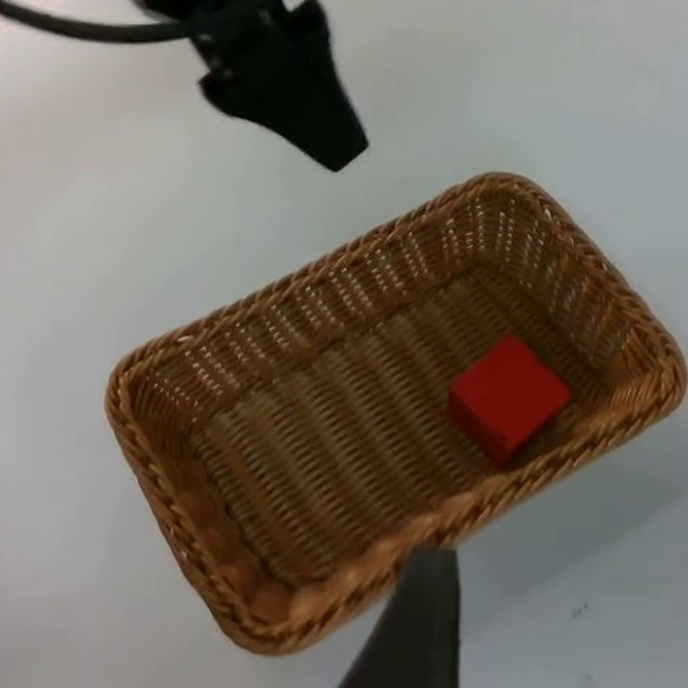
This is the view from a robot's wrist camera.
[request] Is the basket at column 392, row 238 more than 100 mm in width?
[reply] Yes.
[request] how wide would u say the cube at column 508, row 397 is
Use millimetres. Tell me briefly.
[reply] The cube at column 508, row 397: about 59 mm.
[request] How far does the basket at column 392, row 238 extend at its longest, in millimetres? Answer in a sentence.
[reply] It measures roughly 299 mm.
